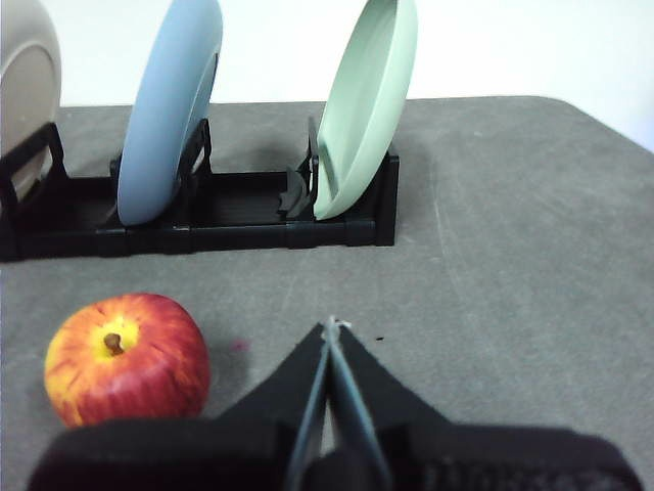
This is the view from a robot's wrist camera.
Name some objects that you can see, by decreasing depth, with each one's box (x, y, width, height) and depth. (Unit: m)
black dish rack: [0, 119, 400, 142], 0.419 m
white plate: [314, 0, 103, 220], 0.414 m
white plate: [0, 0, 61, 199], 0.349 m
white plate: [118, 0, 105, 226], 0.291 m
red apple: [44, 293, 165, 134], 0.205 m

